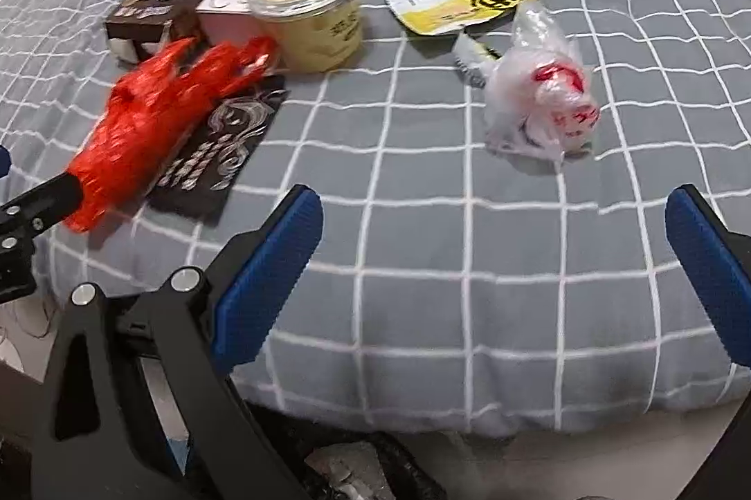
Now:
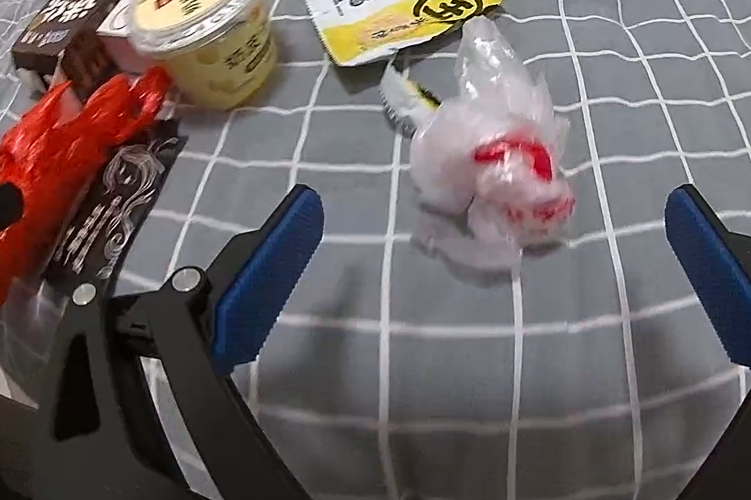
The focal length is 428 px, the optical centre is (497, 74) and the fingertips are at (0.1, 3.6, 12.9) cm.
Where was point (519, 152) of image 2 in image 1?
[563, 74]
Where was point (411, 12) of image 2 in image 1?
[469, 3]
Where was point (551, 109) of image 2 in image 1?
[581, 61]
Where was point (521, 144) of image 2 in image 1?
[564, 69]
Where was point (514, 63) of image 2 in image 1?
[555, 28]
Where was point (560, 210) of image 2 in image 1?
[590, 116]
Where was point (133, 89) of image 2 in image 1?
[240, 53]
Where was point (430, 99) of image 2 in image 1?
[493, 55]
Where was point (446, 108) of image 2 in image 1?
[509, 54]
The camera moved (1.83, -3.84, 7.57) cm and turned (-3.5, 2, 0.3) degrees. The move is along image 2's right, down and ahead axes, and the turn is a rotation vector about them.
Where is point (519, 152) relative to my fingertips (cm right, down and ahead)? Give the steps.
Same point in image 1: (563, 74)
Lens distortion: small
Corrected for the turn = (563, 74) rotated by (3.5, -2, -0.3) degrees = (548, 48)
Disparity in y = 48 − 152 = -104 px
Pixels from centre = 48 − 74 = -26 px
Depth = (focal length × move down − pixels from centre × move ahead) ÷ disparity = (428 × (-3.84) − (-26) × 7.57) ÷ (-104) = (-1643.52 − (-196.82)) ÷ (-104) = -1446.7 ÷ (-104) = 13.9 cm
Right of the camera = (x − centre x) × depth ÷ focal length = (519 − 497) × 13.9 ÷ 428 = 0.7 cm
Down from the camera = (y − centre y) × depth ÷ focal length = (152 − 74) × 13.9 ÷ 428 = 2.5 cm
Offset = (right, down, depth) − fingertips = (0.7, 2.5, 13.9) − (0.1, 3.6, 12.9) = (0.6, -1.1, 1.0) cm
Between the fingers? maybe
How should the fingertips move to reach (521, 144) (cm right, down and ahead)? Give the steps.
Same point in image 1: (564, 69)
Lens distortion: small
Corrected for the turn = (564, 69) rotated by (3.5, -2, -0.3) degrees = (549, 43)
Disparity in y = 43 − 144 = -101 px
Pixels from centre = 43 − 74 = -31 px
Depth = (focal length × move down − pixels from centre × move ahead) ÷ disparity = (428 × (-3.84) − (-31) × 7.57) ÷ (-101) = (-1643.52 − (-234.67)) ÷ (-101) = -1408.85 ÷ (-101) = 13.9 cm
Right of the camera = (x − centre x) × depth ÷ focal length = (521 − 497) × 13.9 ÷ 428 = 0.8 cm
Down from the camera = (y − centre y) × depth ÷ focal length = (144 − 74) × 13.9 ÷ 428 = 2.3 cm
Offset = (right, down, depth) − fingertips = (0.8, 2.3, 13.9) − (0.1, 3.6, 12.9) = (0.7, -1.3, 1.0) cm
Between the fingers? maybe
